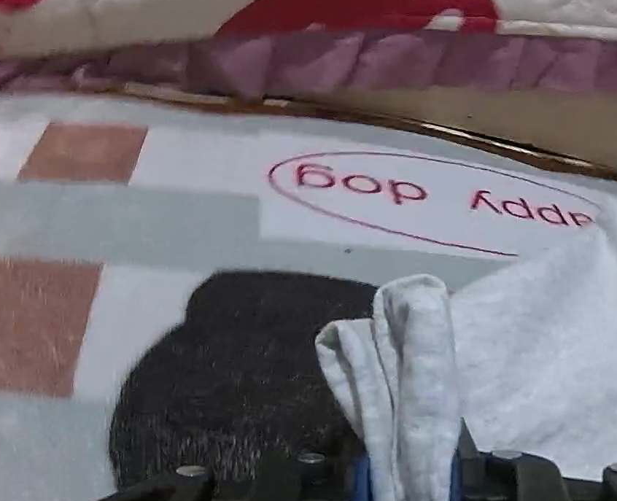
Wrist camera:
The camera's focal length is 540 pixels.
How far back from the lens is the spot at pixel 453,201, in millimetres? 339 mm
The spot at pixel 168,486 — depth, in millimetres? 87 mm
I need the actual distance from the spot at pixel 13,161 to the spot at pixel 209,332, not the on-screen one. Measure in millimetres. 176 mm
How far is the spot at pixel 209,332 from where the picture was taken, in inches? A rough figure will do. 9 in
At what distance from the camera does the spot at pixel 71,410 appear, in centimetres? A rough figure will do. 18 cm
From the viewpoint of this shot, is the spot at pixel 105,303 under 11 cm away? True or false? false
